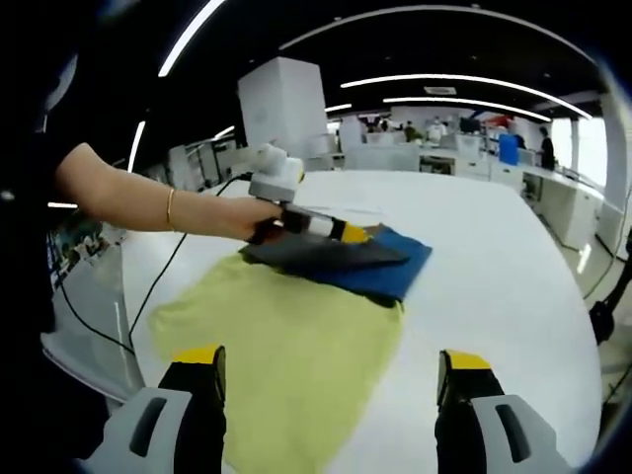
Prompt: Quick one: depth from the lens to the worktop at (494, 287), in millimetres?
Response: 222 mm

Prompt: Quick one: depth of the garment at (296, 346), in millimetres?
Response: 206 mm

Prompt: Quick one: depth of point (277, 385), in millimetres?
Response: 166 mm

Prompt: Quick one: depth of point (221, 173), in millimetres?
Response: 4875 mm

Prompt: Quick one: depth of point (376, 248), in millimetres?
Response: 346 mm

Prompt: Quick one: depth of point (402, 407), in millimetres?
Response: 132 mm

